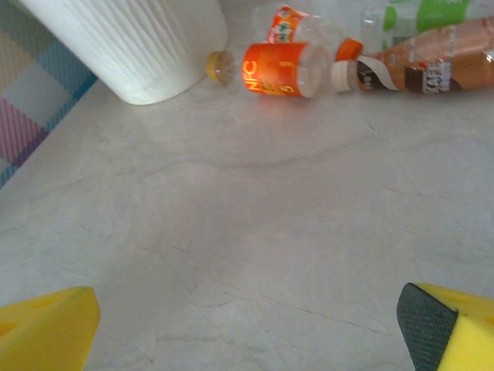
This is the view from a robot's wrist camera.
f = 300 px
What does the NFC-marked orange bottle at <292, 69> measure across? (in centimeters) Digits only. 5.5
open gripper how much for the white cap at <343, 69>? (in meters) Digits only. 0.025
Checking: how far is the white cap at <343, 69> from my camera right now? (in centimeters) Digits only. 32.5
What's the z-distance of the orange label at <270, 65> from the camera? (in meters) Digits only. 0.334
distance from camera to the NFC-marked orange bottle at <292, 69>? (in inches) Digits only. 12.5
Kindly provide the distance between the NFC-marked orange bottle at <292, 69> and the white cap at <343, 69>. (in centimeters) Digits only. 5.8
